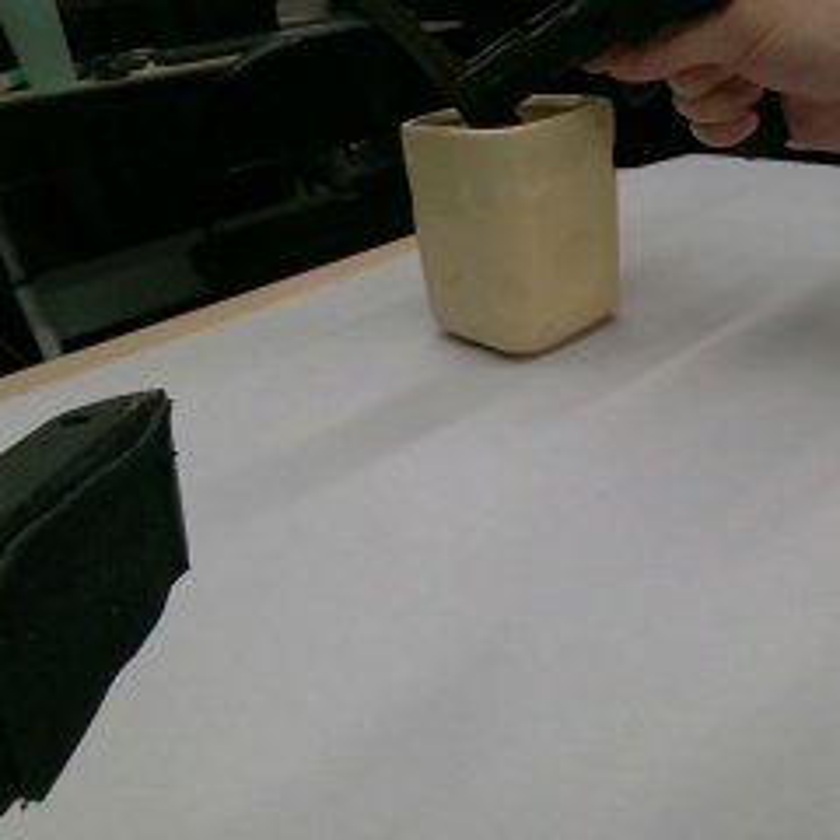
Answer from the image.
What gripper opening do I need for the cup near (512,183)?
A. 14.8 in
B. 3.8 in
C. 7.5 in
B.

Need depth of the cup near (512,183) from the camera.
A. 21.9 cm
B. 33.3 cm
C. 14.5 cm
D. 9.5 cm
B.

